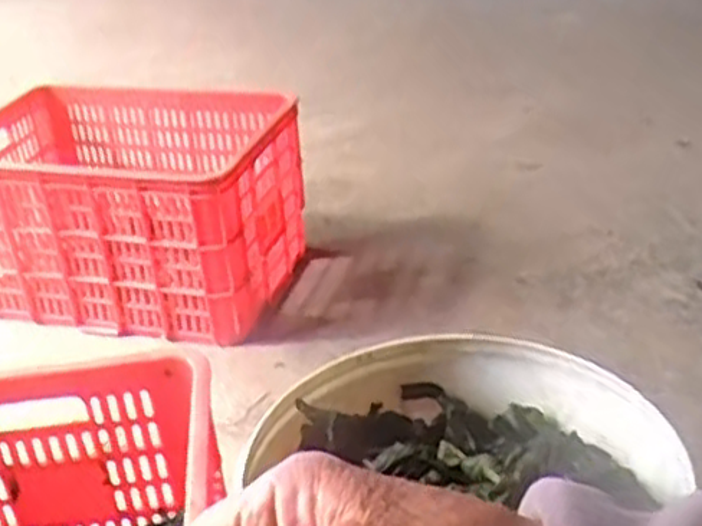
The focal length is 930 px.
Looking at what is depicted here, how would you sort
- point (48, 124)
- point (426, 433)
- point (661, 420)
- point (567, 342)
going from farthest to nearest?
point (48, 124) → point (567, 342) → point (426, 433) → point (661, 420)

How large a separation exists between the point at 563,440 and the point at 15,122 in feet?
4.66

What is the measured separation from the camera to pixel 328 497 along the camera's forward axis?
0.26 m

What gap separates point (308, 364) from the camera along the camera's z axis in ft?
4.63

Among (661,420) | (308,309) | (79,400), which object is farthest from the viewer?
(308,309)

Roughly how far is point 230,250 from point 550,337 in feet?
1.72

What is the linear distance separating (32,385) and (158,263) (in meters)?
0.56

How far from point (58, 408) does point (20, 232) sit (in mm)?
651

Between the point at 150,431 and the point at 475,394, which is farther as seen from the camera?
the point at 150,431

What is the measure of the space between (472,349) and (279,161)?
3.146ft

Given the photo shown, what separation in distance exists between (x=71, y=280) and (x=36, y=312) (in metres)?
0.12

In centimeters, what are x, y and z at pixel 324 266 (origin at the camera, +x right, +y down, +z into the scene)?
(-5.0, 0.7, 173.0)

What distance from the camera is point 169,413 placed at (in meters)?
0.94

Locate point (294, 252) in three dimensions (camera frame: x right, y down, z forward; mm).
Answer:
(-105, -20, 1711)

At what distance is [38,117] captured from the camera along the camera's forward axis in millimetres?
1804

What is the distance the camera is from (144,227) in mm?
1436

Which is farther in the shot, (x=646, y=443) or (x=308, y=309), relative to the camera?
(x=308, y=309)

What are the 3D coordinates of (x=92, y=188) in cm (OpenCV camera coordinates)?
(-39.5, -11.3, 141.7)

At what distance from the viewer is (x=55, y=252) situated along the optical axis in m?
1.51

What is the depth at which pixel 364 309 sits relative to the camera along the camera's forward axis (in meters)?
1.62

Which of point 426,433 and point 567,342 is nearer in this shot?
point 426,433

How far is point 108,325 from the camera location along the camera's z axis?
61.87 inches

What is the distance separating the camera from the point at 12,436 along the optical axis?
3.119 ft
